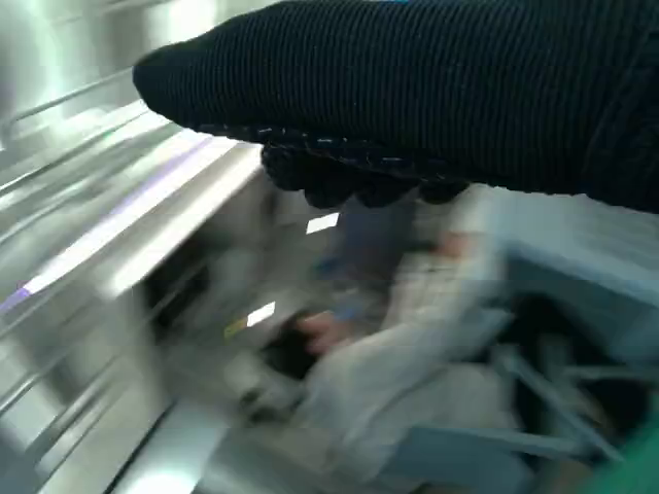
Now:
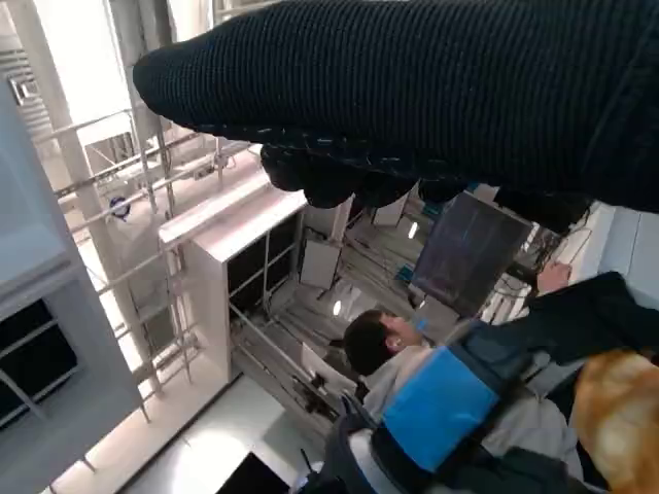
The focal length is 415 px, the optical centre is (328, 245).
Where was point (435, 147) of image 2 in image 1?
on the gripper
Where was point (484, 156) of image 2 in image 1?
on the gripper
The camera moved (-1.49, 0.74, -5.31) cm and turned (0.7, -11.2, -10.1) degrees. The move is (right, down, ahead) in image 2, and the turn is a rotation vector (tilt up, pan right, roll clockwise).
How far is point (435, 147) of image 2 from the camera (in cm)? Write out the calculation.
Same point in image 1: it moves with the camera, so can't triangulate
Depth by eye ≈ 6.3 cm
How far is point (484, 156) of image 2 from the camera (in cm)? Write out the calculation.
Same point in image 1: it moves with the camera, so can't triangulate
Depth by eye ≈ 6.1 cm
